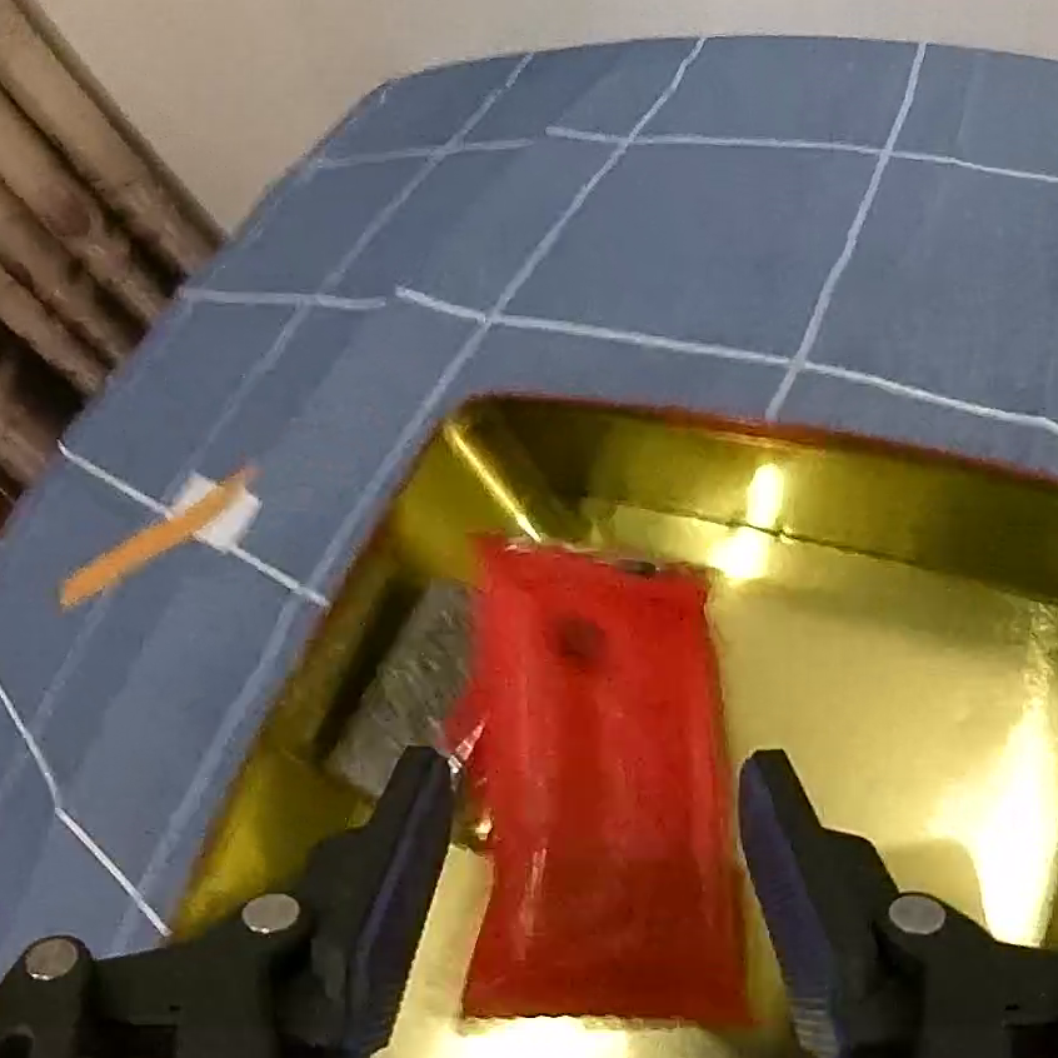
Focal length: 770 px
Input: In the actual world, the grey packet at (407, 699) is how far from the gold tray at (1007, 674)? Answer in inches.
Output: 5.6
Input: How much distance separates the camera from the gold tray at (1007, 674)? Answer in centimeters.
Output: 15.7
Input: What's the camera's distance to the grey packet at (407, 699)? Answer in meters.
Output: 0.178
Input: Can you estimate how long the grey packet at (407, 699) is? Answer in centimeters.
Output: 5.5
